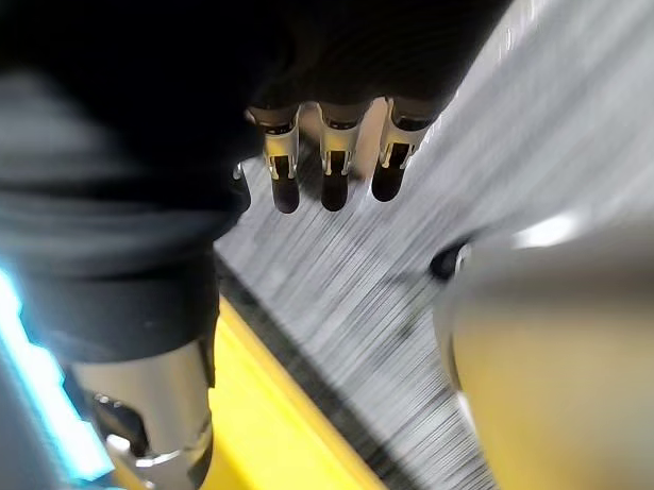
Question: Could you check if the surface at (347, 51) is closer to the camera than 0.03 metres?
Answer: No

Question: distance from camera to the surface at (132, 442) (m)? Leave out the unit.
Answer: 0.072

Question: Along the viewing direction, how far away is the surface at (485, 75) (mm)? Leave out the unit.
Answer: 520

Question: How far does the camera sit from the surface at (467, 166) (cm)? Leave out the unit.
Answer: 51.7

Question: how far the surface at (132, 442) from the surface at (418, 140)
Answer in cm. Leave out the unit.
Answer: 13.5

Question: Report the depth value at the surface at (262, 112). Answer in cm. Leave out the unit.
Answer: 9.4

